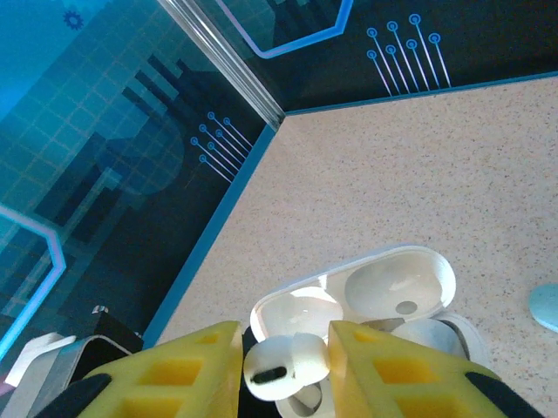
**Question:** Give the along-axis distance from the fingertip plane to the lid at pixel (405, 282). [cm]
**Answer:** 0.6 cm

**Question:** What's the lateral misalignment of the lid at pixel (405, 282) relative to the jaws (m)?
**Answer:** right 0.032 m

